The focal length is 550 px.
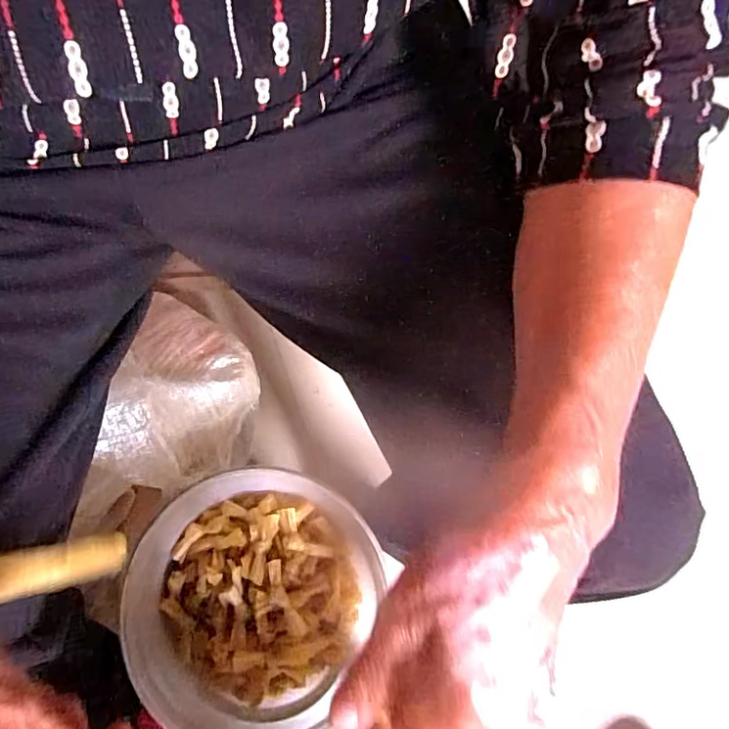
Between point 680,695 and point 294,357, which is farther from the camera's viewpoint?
point 680,695

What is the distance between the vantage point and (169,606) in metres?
0.582

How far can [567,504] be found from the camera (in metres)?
0.223

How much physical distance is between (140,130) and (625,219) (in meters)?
0.239

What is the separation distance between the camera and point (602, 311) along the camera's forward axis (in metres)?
0.240

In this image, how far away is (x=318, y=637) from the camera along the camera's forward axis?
22.76 inches

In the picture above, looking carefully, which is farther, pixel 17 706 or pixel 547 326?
pixel 547 326

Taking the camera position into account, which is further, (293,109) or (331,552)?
(331,552)

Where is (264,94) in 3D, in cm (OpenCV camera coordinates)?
(-5.6, -14.4, 28.8)

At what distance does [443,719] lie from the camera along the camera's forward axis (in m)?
0.211

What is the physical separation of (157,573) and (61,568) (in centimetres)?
28.9

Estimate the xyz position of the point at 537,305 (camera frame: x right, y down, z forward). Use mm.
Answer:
(73, -26, 258)

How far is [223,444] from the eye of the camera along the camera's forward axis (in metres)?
0.591

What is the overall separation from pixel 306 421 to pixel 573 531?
55.7 centimetres

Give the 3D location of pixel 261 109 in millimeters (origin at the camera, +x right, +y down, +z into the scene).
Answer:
(-59, -140, 294)

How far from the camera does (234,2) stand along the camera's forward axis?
0.766 ft

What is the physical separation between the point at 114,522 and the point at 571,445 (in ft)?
1.517

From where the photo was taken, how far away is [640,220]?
245 mm

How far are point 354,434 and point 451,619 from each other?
538 mm

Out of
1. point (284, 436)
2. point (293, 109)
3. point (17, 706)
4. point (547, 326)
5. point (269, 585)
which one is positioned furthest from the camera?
point (284, 436)

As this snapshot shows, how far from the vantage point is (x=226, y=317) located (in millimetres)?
790

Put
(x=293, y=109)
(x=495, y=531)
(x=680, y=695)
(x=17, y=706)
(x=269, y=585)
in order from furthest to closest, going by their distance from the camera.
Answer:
(x=680, y=695) → (x=269, y=585) → (x=293, y=109) → (x=495, y=531) → (x=17, y=706)

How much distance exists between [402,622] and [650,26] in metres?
0.260
